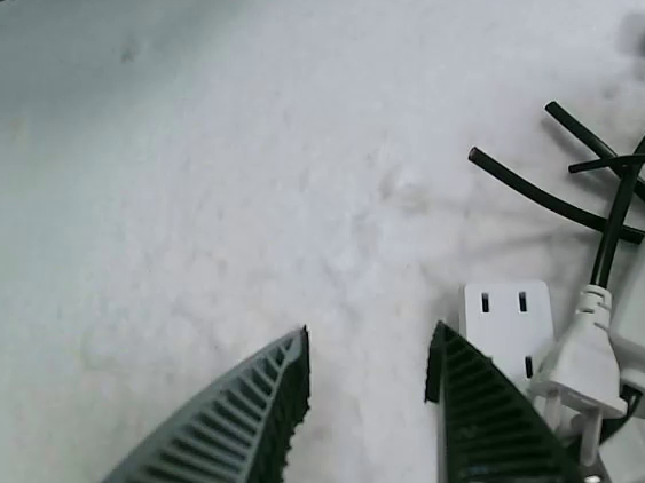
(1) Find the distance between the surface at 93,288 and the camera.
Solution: 8.4 inches
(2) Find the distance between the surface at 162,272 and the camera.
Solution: 8.3 inches
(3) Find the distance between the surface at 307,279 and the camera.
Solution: 7.6 inches
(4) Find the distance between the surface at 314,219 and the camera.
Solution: 8.0 inches
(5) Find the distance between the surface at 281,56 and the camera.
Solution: 9.7 inches
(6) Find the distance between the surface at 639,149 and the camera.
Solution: 7.2 inches
